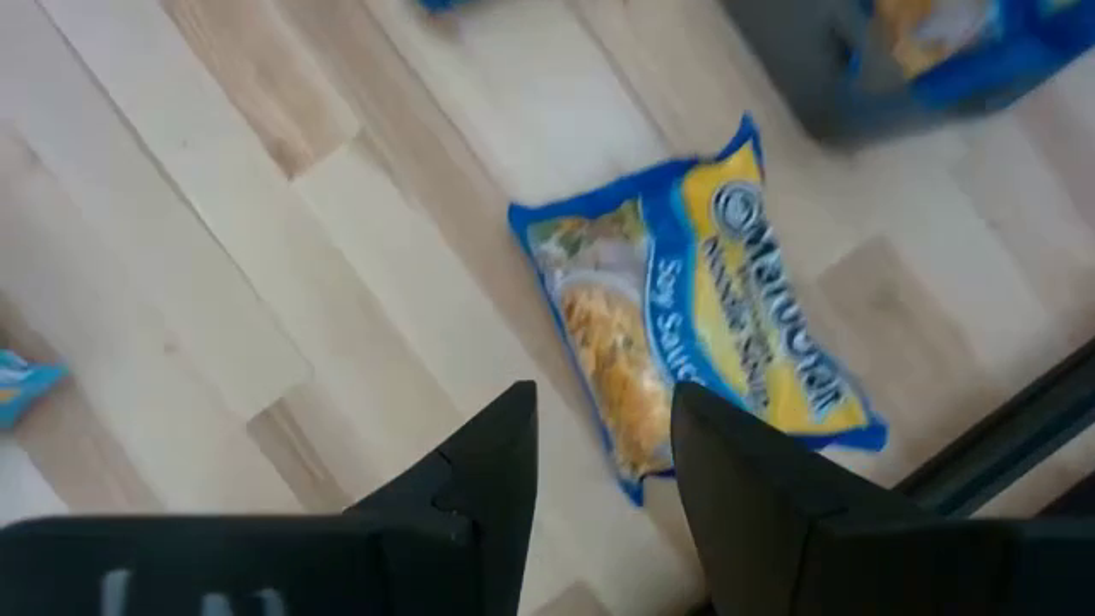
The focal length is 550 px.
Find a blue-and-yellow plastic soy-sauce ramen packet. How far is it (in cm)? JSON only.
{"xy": [652, 250], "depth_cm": 22.0}
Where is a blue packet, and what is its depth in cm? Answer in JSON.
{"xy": [28, 379], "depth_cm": 23.7}
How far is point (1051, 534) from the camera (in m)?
0.034
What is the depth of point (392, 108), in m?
0.261
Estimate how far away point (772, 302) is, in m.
0.204
